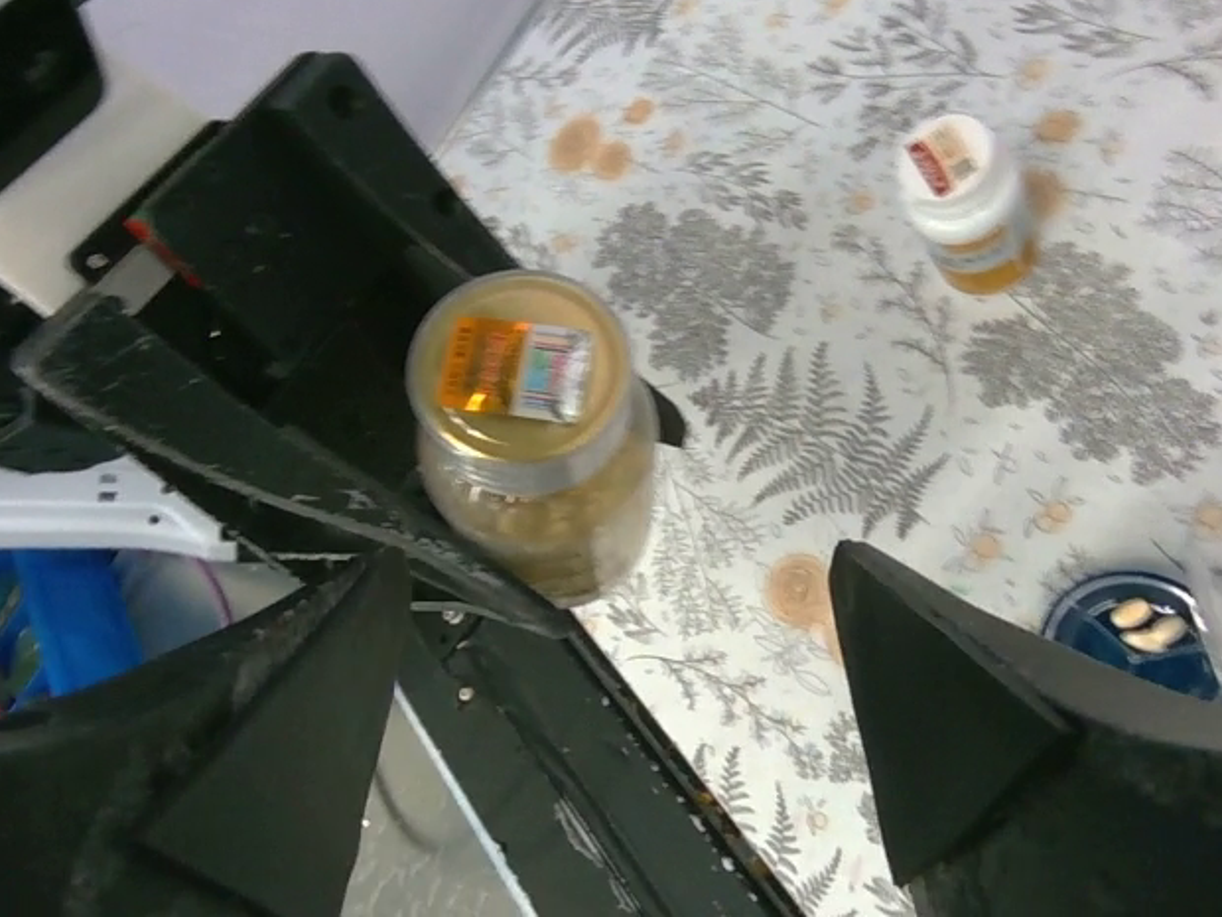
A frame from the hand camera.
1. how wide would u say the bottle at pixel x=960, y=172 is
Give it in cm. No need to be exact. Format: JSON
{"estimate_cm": 5}
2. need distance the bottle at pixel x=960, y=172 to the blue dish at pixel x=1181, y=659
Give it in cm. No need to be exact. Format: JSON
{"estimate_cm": 22}
